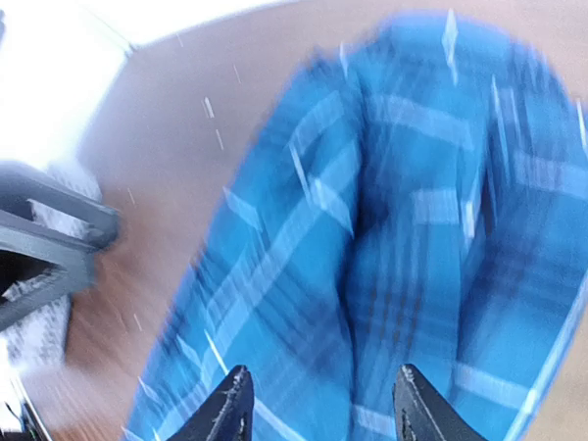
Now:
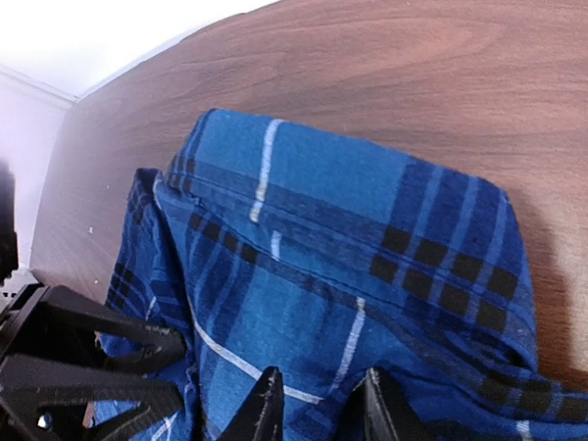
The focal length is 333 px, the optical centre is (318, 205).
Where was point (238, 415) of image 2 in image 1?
on the gripper
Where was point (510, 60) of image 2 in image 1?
[536, 4]
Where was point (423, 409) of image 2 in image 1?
on the gripper
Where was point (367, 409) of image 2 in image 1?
on the gripper
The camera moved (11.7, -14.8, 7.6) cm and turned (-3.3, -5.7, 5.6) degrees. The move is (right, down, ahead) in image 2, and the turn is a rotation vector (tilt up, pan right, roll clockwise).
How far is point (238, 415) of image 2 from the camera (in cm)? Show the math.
Match in image 1: it moves with the camera, so can't triangulate
Depth by eye ≈ 6.5 cm
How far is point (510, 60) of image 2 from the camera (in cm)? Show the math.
Match in image 1: (536, 4)
Lens distortion: too large to triangulate
Depth by eye ≈ 9.9 cm
